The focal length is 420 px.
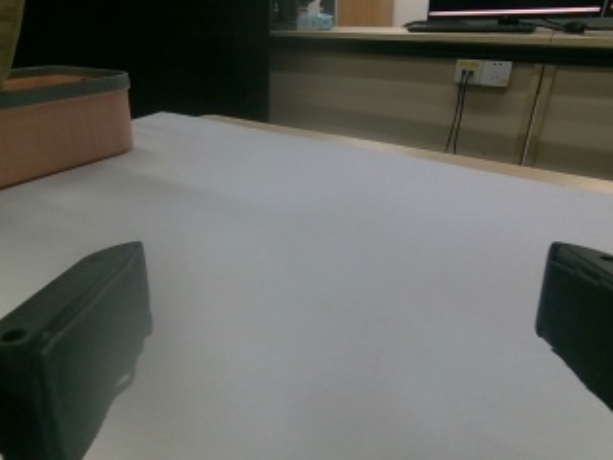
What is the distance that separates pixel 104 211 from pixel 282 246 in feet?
0.566

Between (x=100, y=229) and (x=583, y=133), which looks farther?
(x=583, y=133)

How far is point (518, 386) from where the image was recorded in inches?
7.55

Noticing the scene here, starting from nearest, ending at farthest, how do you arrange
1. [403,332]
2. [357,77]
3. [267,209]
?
[403,332] < [267,209] < [357,77]

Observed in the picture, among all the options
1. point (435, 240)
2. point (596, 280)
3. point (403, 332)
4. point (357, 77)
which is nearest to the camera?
point (596, 280)

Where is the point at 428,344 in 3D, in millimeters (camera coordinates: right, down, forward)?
(64, 60, 218)

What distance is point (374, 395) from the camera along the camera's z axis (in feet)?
0.621

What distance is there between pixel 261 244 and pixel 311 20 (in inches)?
65.36

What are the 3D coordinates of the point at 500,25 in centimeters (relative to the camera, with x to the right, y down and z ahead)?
(72.8, -76.4, 154.8)

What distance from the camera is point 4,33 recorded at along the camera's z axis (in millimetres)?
391

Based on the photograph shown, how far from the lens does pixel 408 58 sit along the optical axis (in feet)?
4.750

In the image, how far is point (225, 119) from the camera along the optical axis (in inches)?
28.20

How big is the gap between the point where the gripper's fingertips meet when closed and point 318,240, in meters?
0.202

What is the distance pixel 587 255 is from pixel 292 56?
1.722m

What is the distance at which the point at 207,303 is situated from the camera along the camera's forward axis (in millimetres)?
249

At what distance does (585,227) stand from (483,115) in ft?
4.030

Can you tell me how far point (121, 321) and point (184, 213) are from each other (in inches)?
11.51

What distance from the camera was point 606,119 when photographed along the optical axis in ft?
4.187

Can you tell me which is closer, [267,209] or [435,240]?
[435,240]

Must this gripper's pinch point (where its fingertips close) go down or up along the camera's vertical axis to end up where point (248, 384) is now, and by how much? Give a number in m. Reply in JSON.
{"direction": "down", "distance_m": 0.066}

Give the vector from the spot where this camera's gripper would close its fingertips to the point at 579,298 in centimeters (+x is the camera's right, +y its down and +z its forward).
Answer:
(4.4, 0.7, -3.2)

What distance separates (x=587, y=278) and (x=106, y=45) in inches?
44.69

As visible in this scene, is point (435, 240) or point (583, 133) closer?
point (435, 240)

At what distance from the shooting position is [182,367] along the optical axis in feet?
0.678

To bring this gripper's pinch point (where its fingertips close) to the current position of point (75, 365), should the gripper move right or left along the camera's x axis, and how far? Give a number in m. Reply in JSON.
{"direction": "left", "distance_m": 0.044}

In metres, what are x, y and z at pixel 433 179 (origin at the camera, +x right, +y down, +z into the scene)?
(0.128, -0.051, 0.419)

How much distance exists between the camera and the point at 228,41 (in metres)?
1.262
